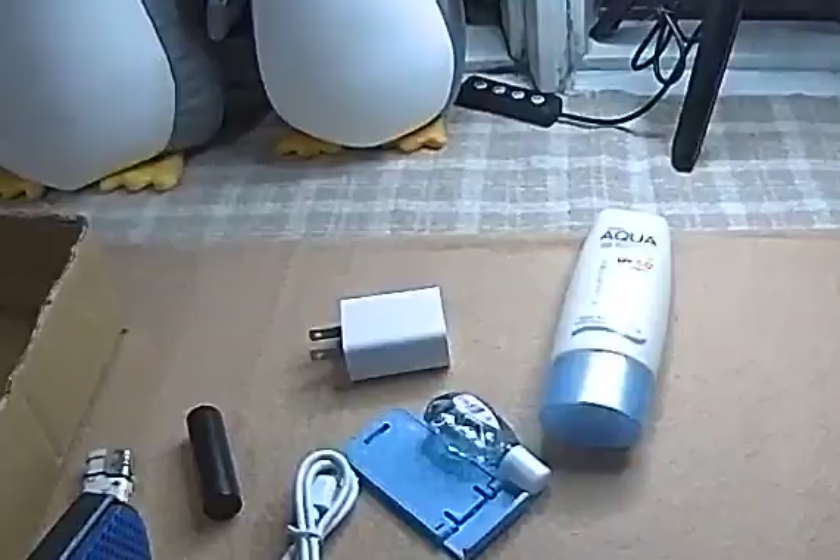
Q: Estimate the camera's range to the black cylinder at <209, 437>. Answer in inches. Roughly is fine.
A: 14 in.
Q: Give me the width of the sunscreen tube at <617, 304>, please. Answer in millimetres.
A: 46 mm.
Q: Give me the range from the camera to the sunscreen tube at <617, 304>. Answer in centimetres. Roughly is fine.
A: 40 cm.
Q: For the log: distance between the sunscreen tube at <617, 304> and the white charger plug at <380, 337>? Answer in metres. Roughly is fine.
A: 0.11 m.
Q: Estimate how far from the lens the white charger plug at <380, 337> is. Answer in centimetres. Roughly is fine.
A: 39 cm.
